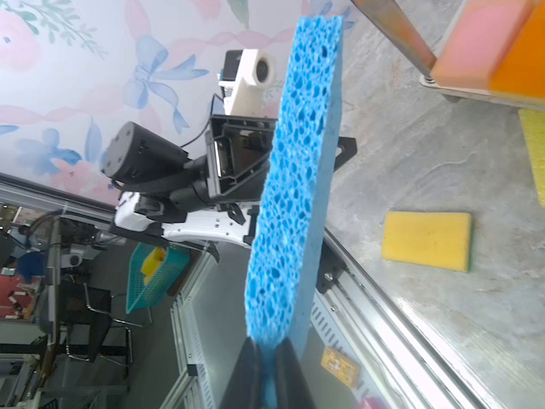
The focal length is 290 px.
which nearer point (395,115) or the blue sponge @ (297,177): The blue sponge @ (297,177)
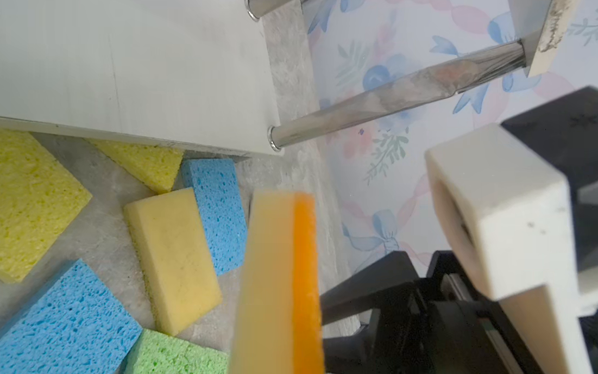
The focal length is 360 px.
which nearer point (27,247) or point (323,194): Point (27,247)
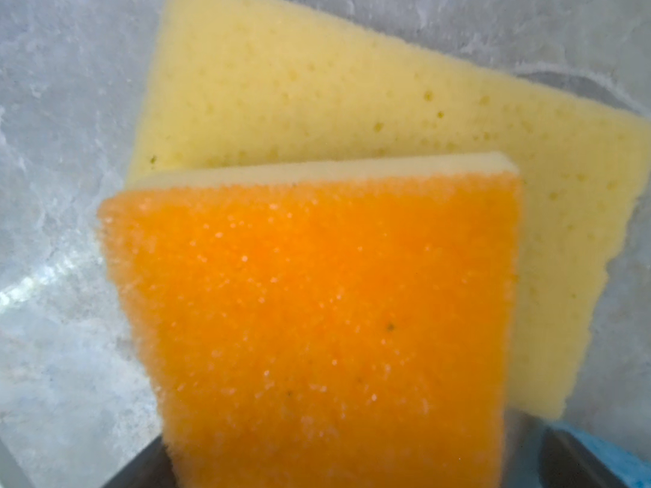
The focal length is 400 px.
which nearer the pale yellow sponge @ (317,80) or point (576,422): The pale yellow sponge @ (317,80)
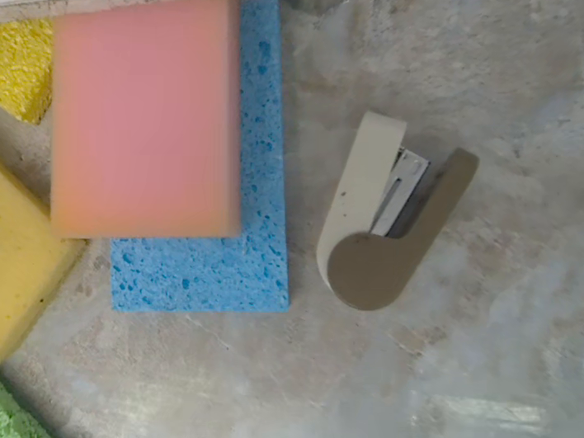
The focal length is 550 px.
which nearer point (543,101) or point (109,39): Point (109,39)
